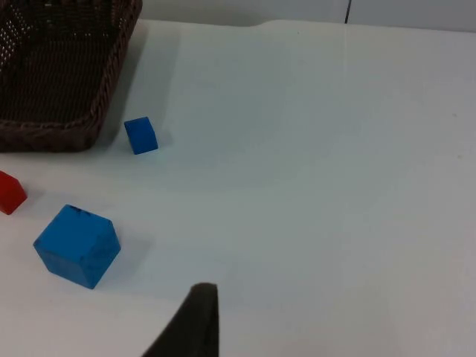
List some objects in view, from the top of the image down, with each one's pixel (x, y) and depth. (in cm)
brown wicker basket: [61, 61]; 64.1 cm
small blue cube: [142, 137]; 51.8 cm
small blue cube: [79, 245]; 39.3 cm

